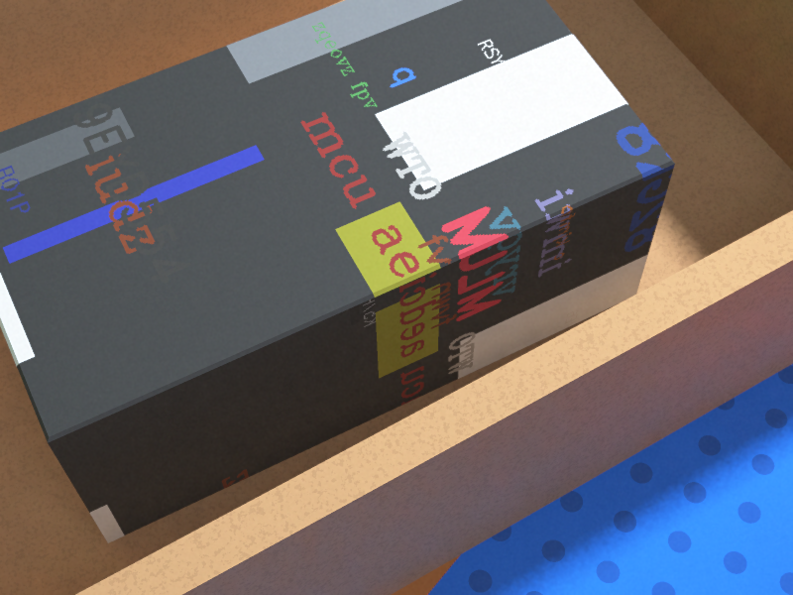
- depth gap pixel (x=738, y=81) vs the box at (x=309, y=237): 9.4 cm
- farther item, pixel (x=171, y=18) vs pixel (x=401, y=474): Pixel (x=171, y=18)
- depth reading for pixel (x=401, y=167): 31.3 cm
- range to pixel (x=480, y=178): 31.1 cm
- depth reading for pixel (x=509, y=239): 30.3 cm
- pixel (x=702, y=419) depth from viewpoint: 35.2 cm
